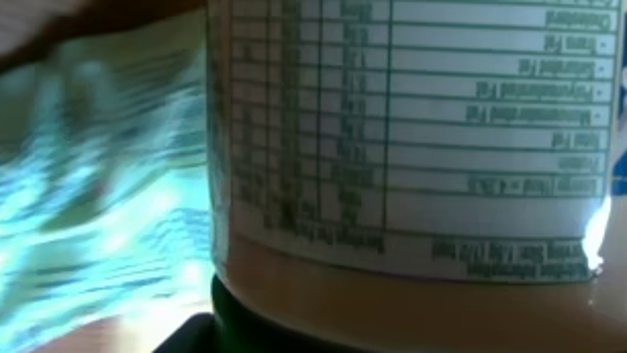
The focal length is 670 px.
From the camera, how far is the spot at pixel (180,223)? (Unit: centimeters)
16.8cm

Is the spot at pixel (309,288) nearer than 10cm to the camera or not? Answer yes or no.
yes

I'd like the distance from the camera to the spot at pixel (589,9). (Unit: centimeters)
6.1cm

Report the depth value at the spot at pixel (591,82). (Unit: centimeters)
6.2cm

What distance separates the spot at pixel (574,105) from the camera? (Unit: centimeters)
6.3cm

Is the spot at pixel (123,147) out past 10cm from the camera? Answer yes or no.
yes

